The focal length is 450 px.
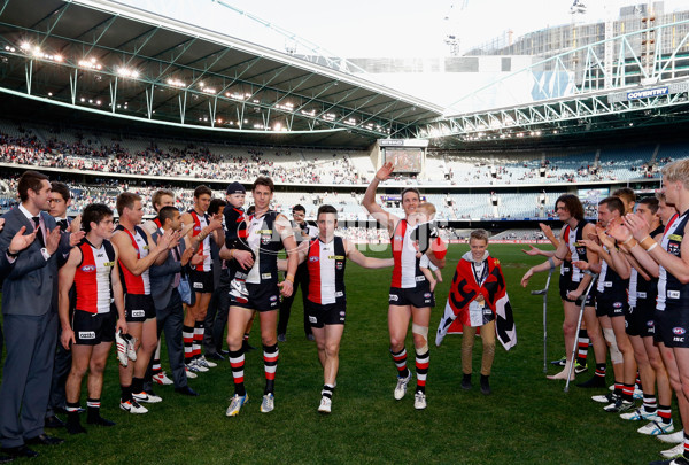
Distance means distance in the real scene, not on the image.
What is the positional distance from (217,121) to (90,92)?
40.2ft

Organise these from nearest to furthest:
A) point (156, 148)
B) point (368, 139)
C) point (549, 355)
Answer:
1. point (549, 355)
2. point (156, 148)
3. point (368, 139)

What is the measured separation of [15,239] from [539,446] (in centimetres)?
551

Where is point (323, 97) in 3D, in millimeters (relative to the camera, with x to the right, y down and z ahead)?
(-2097, -13377, 44719)

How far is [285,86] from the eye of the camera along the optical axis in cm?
4122

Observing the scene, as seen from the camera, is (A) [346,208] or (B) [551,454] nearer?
(B) [551,454]

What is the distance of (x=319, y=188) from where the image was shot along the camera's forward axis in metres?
58.9

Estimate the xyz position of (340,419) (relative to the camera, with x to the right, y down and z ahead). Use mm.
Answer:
(-49, 2261, 5473)

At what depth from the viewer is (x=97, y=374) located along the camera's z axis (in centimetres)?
517

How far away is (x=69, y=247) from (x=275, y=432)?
10.0 feet

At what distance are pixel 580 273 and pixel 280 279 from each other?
602 inches

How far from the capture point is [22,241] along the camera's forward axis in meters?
4.11

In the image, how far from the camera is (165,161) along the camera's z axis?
48.2 m

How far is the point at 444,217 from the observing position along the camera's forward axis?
58531 mm

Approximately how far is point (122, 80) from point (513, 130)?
138 ft

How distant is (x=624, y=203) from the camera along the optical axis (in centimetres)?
627

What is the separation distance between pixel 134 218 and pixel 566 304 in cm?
642

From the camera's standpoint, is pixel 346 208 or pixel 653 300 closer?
pixel 653 300

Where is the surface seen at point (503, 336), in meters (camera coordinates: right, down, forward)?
(2.32, 1.53, 6.61)

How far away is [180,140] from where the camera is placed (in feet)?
168

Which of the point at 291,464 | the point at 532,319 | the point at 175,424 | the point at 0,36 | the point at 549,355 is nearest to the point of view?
the point at 291,464

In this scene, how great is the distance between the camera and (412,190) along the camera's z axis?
6.20 m

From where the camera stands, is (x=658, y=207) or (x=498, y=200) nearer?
(x=658, y=207)
